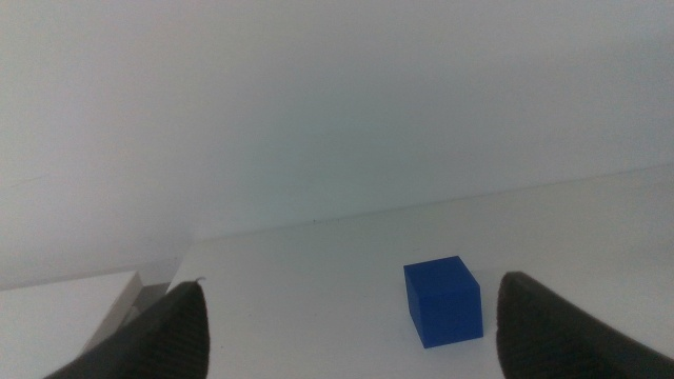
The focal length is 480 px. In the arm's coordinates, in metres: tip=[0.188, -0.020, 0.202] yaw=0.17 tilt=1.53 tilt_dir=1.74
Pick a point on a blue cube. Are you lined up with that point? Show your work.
Blue cube: at (443, 287)
Spot straight below the gripper: below the picture
Error right in the picture ≈ 0.062 m
Error up in the picture ≈ 0.220 m
Picture right, in the arm's axes = (cos(yaw), sin(yaw)) = (cos(0.17), sin(0.17)) = (0.986, 0.169)
Picture up, in the arm's axes = (-sin(yaw), cos(yaw)) = (-0.169, 0.986)
Move = error right × picture right + error up × picture up = 0.062 × (0.986, 0.169) + 0.220 × (-0.169, 0.986) = (0.024, 0.227) m
Target = tip + move = (0.188, -0.020) + (0.024, 0.227) = (0.212, 0.207) m
Length of the move = √(0.024² + 0.227²) = 0.228 m
Lined up (within 0.02 m)? 0.228 ≥ 0.02, so no
